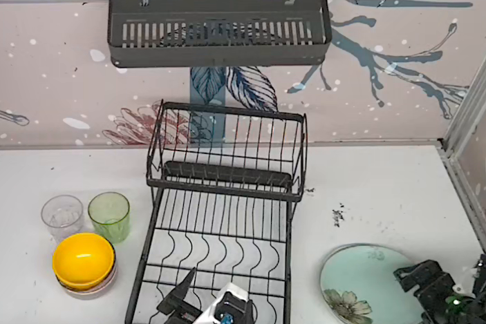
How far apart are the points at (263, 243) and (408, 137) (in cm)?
53.5
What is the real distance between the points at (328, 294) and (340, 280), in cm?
5.0
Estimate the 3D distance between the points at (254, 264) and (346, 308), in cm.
19.0
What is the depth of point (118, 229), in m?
0.999
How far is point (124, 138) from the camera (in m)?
1.265
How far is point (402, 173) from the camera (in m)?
1.199
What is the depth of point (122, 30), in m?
0.958
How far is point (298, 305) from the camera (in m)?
0.951
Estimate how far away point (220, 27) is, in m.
1.069
